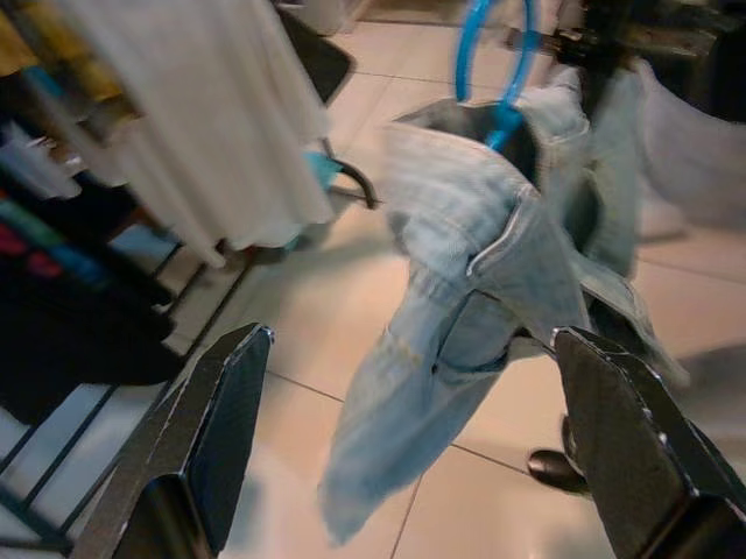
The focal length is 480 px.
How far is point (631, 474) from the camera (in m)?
0.078
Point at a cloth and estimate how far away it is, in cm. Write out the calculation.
Location: (218, 84)
Opposite edges: (111, 144), (305, 74)
Size in pixels = sqrt((305 - 111)**2 + (144 - 74)**2) = 206 px
Actual size ~ 35.3 cm
Distance from the camera = focal length * actual size / size in pixels = 480 * 35.3 / 206 = 82.3 cm
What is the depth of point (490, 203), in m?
0.241
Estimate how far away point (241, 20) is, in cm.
75.8
